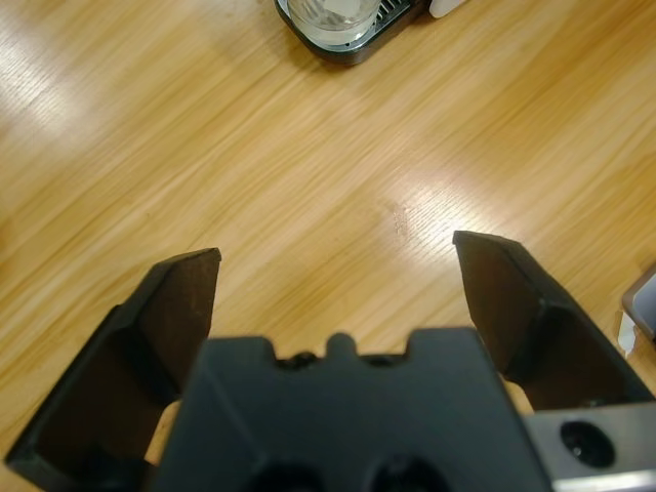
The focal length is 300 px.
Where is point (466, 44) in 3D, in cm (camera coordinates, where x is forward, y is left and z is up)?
(24.0, -10.5, 17.6)

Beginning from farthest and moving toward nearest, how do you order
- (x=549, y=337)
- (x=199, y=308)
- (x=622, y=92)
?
1. (x=622, y=92)
2. (x=199, y=308)
3. (x=549, y=337)

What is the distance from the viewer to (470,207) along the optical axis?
9.55 inches

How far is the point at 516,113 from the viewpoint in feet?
0.797

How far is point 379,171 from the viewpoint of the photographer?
0.238 meters

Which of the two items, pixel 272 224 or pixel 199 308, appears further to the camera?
pixel 272 224

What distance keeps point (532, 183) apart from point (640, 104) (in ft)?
0.407

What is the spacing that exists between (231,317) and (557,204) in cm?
27.5

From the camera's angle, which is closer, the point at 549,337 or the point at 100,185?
the point at 549,337

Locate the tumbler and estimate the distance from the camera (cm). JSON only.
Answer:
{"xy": [330, 15], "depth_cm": 20.5}

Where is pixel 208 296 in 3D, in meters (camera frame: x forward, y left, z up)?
(0.112, 0.046, -0.011)

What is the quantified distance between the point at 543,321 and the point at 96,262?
0.910ft

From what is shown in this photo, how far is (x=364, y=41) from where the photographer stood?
21.1 cm

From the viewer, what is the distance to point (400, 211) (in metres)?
0.240

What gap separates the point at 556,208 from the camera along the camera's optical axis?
0.246 metres

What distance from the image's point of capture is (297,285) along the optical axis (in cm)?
23.7

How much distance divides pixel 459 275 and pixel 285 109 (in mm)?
188

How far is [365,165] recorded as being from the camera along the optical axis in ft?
0.779
